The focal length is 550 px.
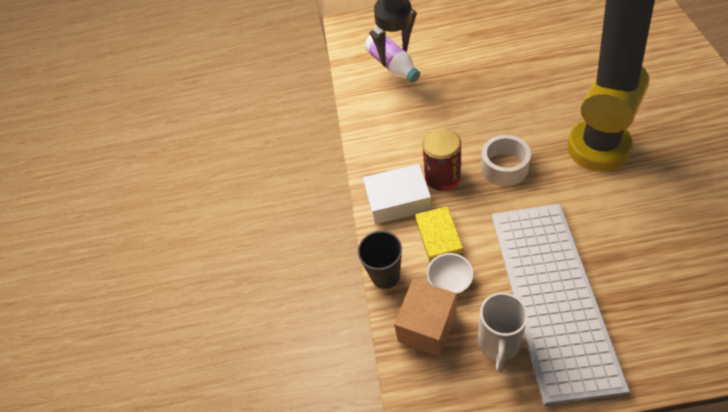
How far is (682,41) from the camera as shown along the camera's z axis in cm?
126.1

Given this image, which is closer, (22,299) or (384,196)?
(384,196)

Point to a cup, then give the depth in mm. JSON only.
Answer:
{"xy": [381, 256], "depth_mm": 1012}

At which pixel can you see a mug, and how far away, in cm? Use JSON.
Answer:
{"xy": [501, 320], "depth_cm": 92.5}

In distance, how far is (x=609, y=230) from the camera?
1.009 m

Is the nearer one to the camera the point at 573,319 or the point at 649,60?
the point at 573,319

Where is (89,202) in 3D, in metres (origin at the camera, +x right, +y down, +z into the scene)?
(-1.114, -0.016, 2.227)

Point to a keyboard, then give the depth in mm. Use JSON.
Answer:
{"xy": [558, 308], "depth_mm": 923}

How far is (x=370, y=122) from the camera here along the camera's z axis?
124.8cm

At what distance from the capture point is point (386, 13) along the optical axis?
3.583 feet

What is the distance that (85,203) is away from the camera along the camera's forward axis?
2.225 m

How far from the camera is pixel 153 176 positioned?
226.2 cm

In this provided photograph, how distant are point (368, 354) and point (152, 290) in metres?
0.819

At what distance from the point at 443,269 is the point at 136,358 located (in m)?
1.256

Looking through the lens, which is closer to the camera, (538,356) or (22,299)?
(538,356)

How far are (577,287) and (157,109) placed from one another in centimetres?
211.5

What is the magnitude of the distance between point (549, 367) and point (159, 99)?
7.241 feet

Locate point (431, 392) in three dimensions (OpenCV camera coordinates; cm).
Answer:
(10.9, 30.2, 88.5)

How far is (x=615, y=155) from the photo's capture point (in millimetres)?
1061

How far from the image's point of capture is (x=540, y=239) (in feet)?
3.275
